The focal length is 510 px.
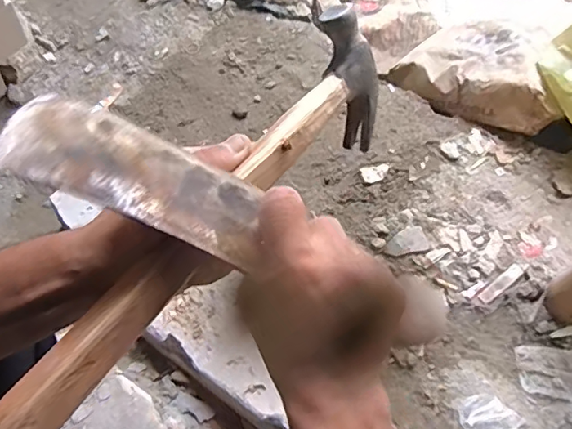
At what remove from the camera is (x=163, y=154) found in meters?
0.283

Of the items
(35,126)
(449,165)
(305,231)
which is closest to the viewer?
(35,126)

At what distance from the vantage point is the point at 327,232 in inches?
12.69

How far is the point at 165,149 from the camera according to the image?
285 mm

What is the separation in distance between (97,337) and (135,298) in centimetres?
2.9

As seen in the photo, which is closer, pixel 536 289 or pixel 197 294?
pixel 197 294

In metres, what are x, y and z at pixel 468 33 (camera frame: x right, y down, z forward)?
(0.408, -0.414, 1.240)

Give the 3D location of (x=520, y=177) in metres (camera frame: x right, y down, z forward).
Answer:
(0.449, -0.072, 1.072)

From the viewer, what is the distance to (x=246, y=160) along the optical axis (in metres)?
0.333

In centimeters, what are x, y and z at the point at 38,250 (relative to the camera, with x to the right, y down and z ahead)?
(-16.1, 2.3, 31.5)

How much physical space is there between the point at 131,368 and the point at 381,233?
49.6 cm

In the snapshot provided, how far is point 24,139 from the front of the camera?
0.731ft

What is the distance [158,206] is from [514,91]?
97.9 centimetres

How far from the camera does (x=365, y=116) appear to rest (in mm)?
416

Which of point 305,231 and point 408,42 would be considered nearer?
point 305,231

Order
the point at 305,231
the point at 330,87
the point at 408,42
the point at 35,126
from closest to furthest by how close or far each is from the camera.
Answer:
the point at 35,126, the point at 305,231, the point at 330,87, the point at 408,42

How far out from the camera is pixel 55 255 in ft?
1.018

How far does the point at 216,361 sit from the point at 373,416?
46.7 cm

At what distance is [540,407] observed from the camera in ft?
2.824

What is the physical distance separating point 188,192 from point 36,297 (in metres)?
0.127

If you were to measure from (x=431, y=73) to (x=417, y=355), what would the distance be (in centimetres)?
63.5

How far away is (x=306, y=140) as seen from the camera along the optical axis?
0.363 m

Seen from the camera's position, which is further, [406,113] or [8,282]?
[406,113]
